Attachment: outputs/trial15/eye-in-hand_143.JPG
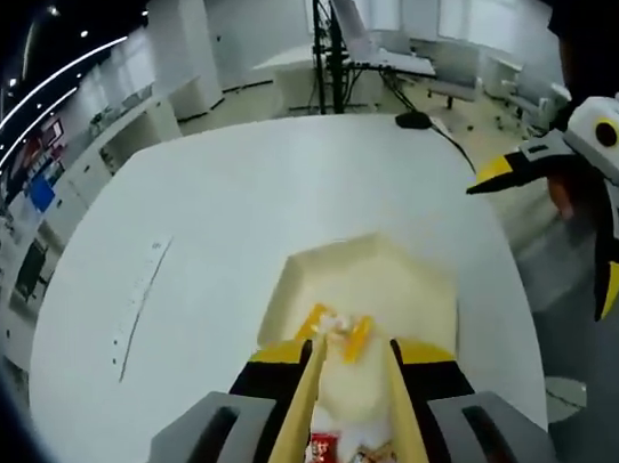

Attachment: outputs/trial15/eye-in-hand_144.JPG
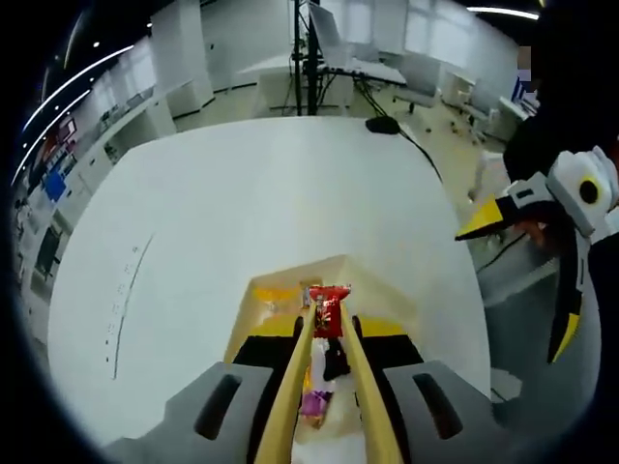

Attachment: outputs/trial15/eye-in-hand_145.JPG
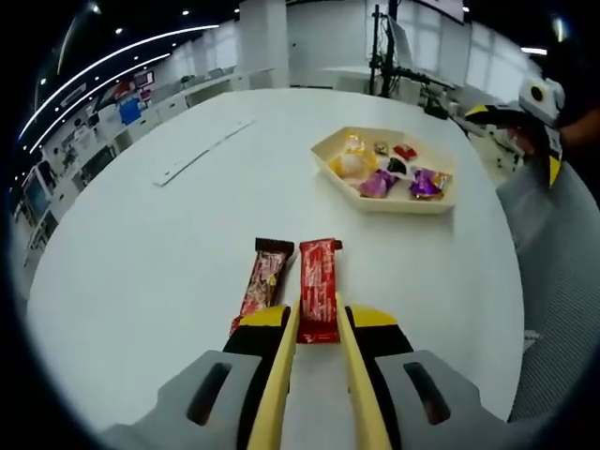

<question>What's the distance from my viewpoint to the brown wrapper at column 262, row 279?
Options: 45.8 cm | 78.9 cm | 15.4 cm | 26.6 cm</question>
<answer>15.4 cm</answer>
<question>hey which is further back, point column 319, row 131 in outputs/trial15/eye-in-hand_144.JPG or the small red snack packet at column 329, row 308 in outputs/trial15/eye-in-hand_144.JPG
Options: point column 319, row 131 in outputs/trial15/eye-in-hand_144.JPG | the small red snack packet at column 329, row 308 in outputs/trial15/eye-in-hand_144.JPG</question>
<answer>point column 319, row 131 in outputs/trial15/eye-in-hand_144.JPG</answer>
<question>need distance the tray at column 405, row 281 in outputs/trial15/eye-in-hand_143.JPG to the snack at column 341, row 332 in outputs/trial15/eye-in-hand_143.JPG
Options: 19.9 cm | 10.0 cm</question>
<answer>10.0 cm</answer>
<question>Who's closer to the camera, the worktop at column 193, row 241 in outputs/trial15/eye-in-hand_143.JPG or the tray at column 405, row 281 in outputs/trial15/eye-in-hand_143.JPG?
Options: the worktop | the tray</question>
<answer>the tray</answer>
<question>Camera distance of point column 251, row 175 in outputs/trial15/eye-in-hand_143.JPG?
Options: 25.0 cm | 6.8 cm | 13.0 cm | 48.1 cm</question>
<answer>48.1 cm</answer>
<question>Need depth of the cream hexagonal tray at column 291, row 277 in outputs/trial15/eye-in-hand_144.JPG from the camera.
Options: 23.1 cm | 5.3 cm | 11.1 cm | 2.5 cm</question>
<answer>23.1 cm</answer>
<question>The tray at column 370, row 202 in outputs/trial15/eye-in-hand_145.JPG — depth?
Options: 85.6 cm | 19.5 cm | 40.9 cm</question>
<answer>19.5 cm</answer>
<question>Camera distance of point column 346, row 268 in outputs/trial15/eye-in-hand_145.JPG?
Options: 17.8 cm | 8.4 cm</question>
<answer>17.8 cm</answer>
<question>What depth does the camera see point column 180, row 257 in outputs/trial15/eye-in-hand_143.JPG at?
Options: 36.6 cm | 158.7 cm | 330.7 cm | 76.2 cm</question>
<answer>36.6 cm</answer>
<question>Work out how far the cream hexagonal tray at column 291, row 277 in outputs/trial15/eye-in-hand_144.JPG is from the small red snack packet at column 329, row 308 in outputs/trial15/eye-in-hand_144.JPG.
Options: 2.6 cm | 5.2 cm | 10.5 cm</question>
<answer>10.5 cm</answer>
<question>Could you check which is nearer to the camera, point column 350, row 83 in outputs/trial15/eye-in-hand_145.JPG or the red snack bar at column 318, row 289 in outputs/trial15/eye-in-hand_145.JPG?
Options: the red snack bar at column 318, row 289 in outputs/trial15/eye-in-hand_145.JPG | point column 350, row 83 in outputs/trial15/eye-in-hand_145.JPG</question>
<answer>the red snack bar at column 318, row 289 in outputs/trial15/eye-in-hand_145.JPG</answer>
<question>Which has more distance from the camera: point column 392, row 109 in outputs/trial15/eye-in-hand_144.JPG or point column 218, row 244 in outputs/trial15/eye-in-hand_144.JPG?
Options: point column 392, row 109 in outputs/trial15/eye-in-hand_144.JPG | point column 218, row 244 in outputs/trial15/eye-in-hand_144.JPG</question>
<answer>point column 392, row 109 in outputs/trial15/eye-in-hand_144.JPG</answer>
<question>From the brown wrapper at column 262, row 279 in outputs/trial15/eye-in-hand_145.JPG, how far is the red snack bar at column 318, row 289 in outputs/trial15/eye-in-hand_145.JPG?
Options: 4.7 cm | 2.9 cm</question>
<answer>4.7 cm</answer>
